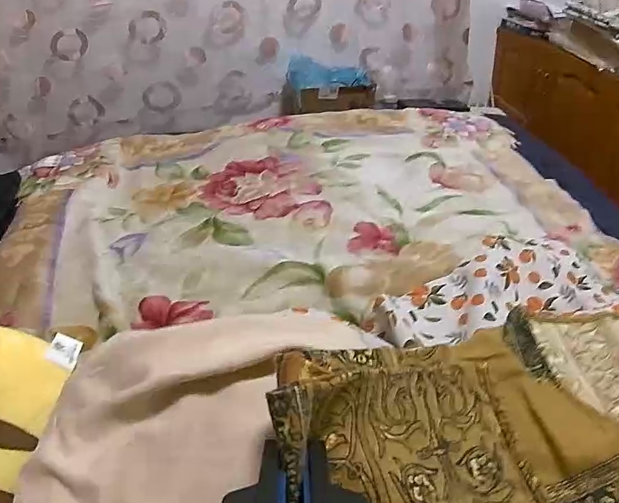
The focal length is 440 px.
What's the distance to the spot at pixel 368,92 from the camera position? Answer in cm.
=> ~168.1 centimetres.
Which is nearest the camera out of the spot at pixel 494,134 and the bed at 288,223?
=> The bed at 288,223.
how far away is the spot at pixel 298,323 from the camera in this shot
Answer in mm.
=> ~189 millimetres.
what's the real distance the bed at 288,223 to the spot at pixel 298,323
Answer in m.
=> ~0.636 metres.
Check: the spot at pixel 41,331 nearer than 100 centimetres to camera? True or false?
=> True.
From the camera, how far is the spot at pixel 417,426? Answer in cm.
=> ~16.5 centimetres.
